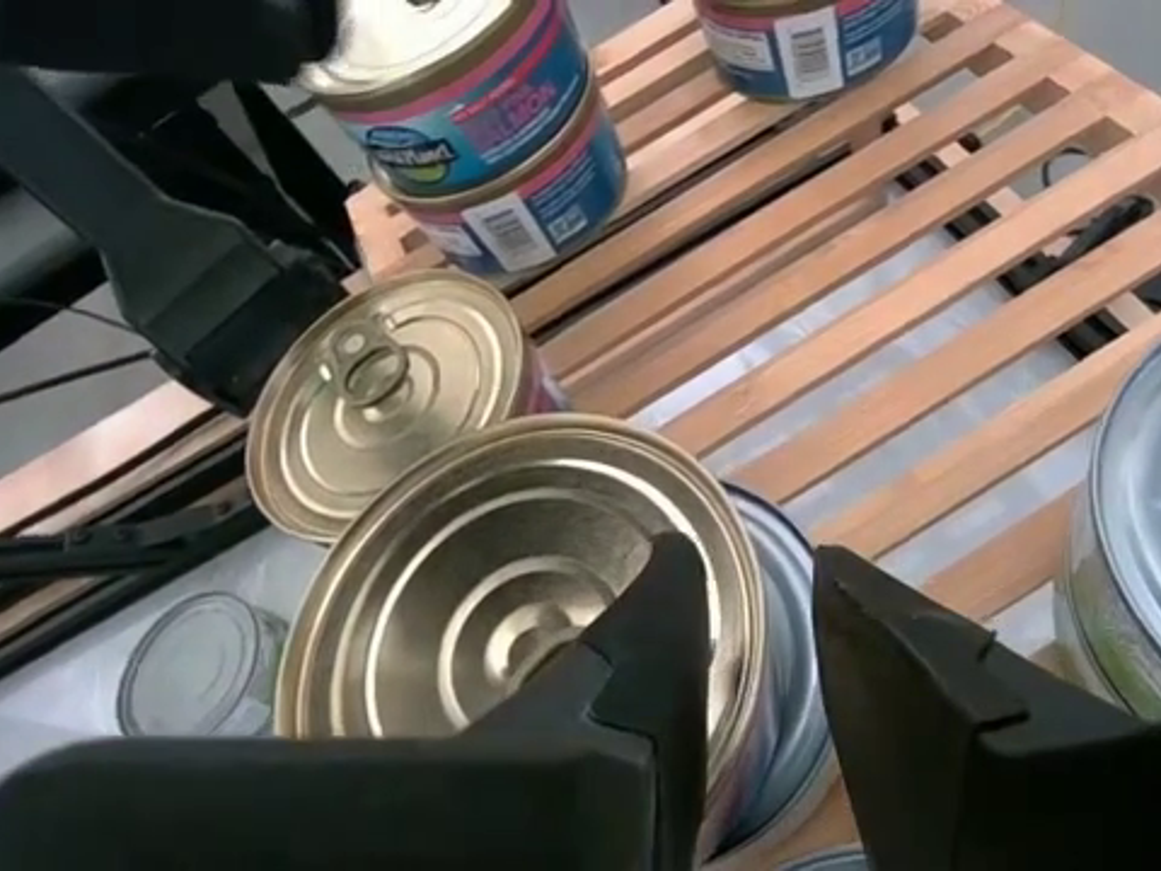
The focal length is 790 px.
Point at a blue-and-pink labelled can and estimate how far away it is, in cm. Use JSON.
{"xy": [799, 49], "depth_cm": 26.4}
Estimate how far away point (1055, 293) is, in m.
0.218
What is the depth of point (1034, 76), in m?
0.257
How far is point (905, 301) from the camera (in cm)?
23.3
